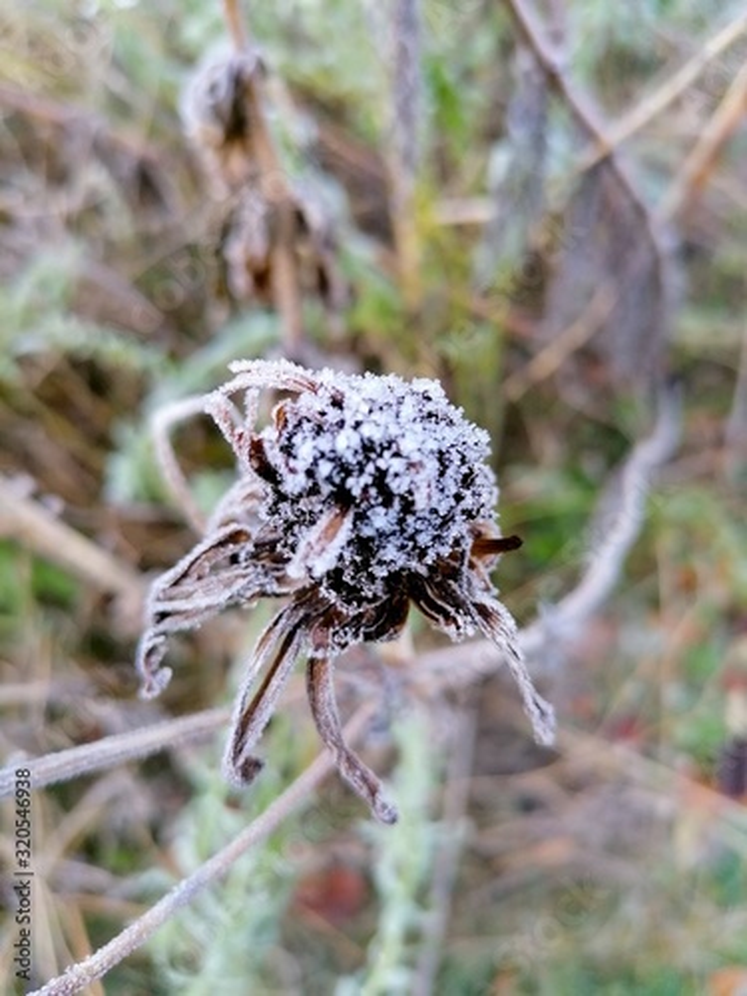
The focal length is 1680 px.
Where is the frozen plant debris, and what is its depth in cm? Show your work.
Position in the image: (341, 544)
Opposite edges: (242, 783), (405, 381)
Span in pixels = √((405 − 242)² + (783 − 381)²) = 434 px
True span ≈ 4.7 cm
Depth = focal length × true span / span in pixels = 1680 × 4.7 / 434 = 18.2 cm
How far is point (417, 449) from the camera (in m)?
0.176
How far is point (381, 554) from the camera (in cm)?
17.9
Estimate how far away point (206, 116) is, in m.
0.255
